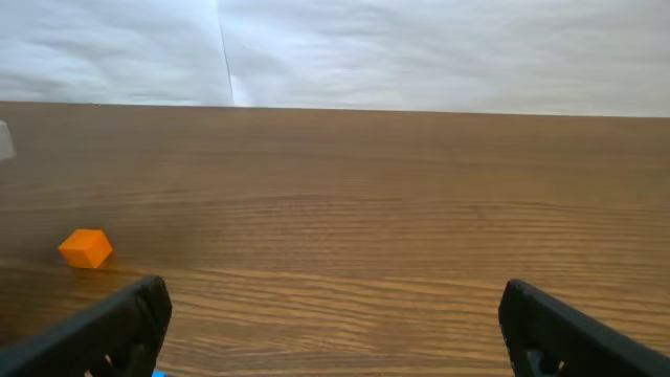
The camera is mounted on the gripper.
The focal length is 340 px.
The span of the orange cube from edge to edge is 1.7 in.
From the viewpoint of this photo, the orange cube is 12.4 in away.
